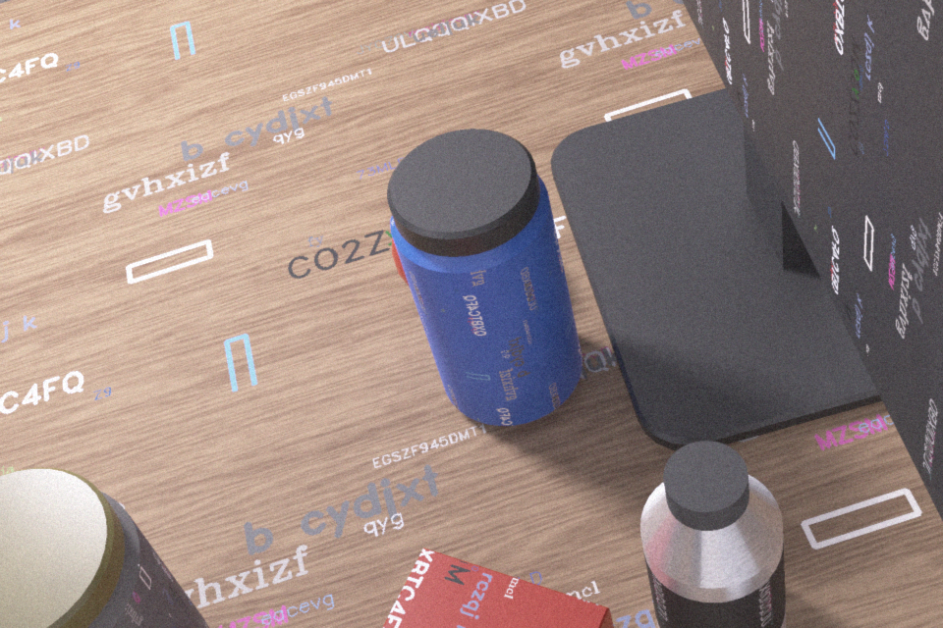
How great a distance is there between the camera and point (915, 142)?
1.341 ft

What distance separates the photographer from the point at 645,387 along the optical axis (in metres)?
0.655

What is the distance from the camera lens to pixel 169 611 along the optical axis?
562mm

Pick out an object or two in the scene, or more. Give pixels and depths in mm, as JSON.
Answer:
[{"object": "jar", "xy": [486, 275], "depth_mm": 578}]

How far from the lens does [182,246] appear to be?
78.7 centimetres

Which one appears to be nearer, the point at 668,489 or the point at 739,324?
the point at 668,489

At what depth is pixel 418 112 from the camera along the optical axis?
0.821 metres

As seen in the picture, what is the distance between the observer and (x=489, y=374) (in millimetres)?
630

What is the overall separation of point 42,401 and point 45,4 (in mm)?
353

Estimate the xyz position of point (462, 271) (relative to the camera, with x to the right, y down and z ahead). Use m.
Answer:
(-0.004, -0.018, 0.576)

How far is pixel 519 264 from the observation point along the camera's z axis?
1.907 ft

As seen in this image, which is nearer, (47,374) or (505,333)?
(505,333)

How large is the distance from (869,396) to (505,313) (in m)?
0.172

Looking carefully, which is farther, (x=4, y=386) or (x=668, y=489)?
(x=4, y=386)

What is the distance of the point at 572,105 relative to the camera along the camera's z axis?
80.0 cm

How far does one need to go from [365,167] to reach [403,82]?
0.071m

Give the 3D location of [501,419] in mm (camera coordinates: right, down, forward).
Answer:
(14, 50, 657)

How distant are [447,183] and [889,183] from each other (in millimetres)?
198
